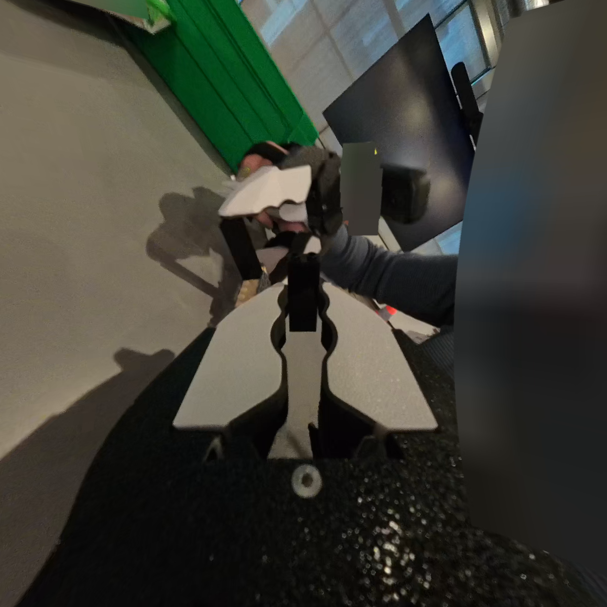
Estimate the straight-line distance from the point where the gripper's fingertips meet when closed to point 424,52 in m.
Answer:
2.842

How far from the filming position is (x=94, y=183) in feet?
0.540

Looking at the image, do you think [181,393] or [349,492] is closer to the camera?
[349,492]

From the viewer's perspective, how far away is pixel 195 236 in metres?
0.225

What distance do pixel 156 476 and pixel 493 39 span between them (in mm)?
4634

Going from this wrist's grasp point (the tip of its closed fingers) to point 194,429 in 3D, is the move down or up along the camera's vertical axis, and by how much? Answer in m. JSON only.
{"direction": "down", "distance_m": 0.040}

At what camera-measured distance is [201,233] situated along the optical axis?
0.770ft

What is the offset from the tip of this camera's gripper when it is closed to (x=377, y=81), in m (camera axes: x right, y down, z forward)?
(0.603, -1.815, 1.947)

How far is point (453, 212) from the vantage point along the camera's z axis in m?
2.655

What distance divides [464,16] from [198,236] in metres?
4.512

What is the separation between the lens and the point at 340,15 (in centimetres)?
289.9

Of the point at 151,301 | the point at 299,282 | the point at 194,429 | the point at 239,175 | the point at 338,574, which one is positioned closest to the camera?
the point at 338,574

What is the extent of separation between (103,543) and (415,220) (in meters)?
0.257

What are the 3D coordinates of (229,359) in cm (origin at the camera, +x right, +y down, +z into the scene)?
(-2.4, 1.8, 8.2)

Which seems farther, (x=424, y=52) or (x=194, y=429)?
(x=424, y=52)

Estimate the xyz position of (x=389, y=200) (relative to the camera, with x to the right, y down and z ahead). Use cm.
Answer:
(7.9, -9.3, 23.2)

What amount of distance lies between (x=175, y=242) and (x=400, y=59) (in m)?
2.748

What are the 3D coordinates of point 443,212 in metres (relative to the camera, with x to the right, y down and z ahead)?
(1.463, -0.952, 2.657)

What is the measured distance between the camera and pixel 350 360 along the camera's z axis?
8.2 cm

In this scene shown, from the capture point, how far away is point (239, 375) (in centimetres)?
7.6

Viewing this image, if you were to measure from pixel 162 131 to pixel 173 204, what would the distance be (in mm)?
115

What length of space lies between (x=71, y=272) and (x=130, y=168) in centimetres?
11.9

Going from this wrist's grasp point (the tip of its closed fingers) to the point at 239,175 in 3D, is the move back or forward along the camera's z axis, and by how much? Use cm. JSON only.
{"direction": "forward", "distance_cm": 6.1}

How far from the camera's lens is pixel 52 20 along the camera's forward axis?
21.3cm

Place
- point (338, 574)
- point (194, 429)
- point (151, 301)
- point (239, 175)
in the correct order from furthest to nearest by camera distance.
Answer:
point (239, 175)
point (151, 301)
point (194, 429)
point (338, 574)

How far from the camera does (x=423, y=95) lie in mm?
2138
